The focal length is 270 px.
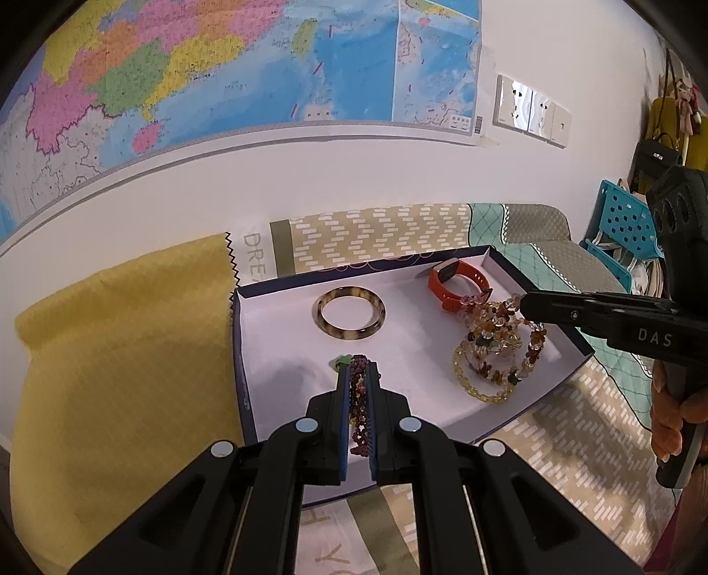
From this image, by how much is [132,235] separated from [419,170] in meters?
0.373

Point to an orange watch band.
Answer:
(458, 285)

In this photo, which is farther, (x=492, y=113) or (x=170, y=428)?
(x=492, y=113)

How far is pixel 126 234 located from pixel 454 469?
1.182 feet

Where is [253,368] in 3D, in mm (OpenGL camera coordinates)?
(-80, -49, -200)

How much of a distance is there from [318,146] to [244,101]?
0.323 ft

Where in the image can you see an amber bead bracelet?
(533,343)

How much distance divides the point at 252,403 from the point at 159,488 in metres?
0.102

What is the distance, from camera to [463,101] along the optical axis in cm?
27.0

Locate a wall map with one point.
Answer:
(221, 89)

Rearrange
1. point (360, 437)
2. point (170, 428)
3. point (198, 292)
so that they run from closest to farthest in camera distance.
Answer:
1. point (360, 437)
2. point (170, 428)
3. point (198, 292)

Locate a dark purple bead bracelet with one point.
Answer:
(357, 398)

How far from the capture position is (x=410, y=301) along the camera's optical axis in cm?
26.4

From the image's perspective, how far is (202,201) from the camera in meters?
0.250

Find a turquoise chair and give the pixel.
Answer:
(624, 235)

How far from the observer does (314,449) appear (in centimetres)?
7.3

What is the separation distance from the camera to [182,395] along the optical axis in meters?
0.178

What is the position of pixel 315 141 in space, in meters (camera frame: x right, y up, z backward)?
(-0.043, 0.181, -0.257)

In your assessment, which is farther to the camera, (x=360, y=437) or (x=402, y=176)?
(x=402, y=176)

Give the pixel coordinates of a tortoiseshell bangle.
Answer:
(351, 312)

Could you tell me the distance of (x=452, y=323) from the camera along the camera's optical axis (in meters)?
0.245

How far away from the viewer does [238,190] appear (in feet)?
0.854

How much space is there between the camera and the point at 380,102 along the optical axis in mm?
248
